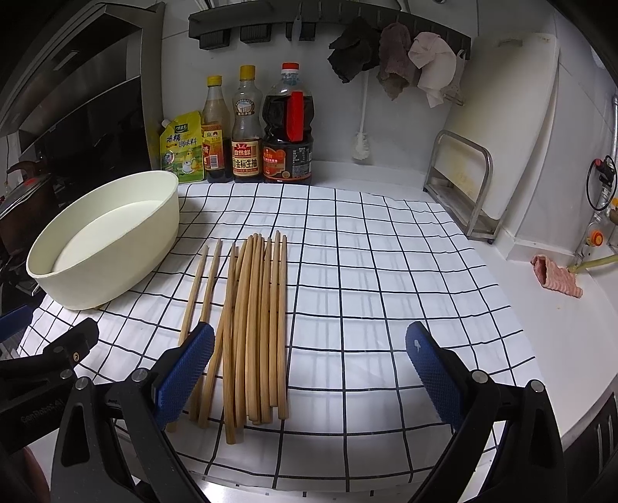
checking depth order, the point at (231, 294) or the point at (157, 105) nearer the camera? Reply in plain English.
It's the point at (231, 294).
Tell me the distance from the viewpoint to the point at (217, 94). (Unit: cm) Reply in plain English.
I'd say 37.0 centimetres.
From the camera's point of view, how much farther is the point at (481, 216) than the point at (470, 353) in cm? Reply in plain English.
About 18.0 centimetres further away.
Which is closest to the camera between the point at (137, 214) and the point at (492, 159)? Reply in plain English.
I'd say the point at (492, 159).
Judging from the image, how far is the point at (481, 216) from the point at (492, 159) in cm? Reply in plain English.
Roughly 12.4 centimetres in a straight line.
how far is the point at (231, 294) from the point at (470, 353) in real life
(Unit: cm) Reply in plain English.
Somewhere around 26.4 centimetres.
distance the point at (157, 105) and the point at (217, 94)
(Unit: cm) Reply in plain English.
roughly 18.7 centimetres
